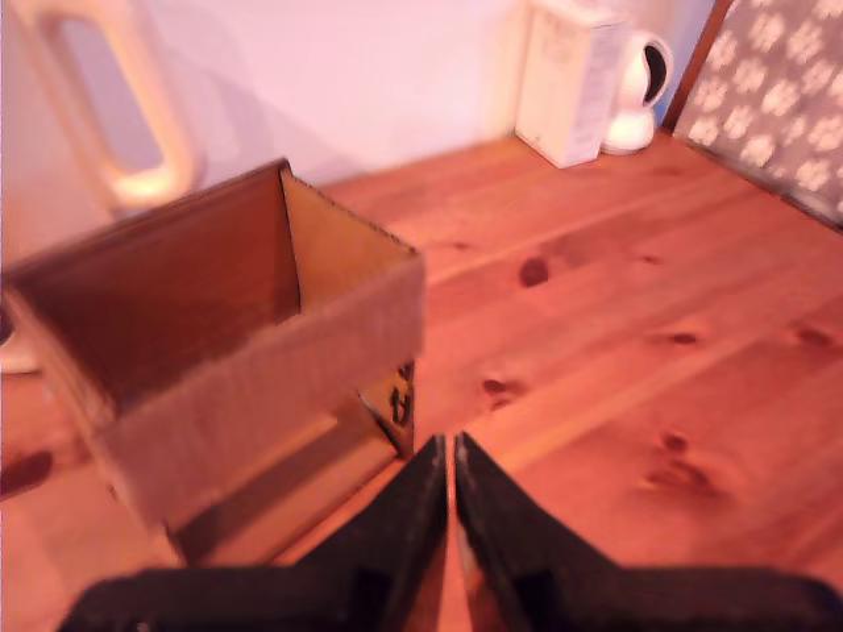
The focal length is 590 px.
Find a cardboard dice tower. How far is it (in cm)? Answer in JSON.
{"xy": [198, 342], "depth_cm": 37.0}
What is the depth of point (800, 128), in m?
0.634
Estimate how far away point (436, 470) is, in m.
0.108
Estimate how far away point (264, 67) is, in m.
0.539
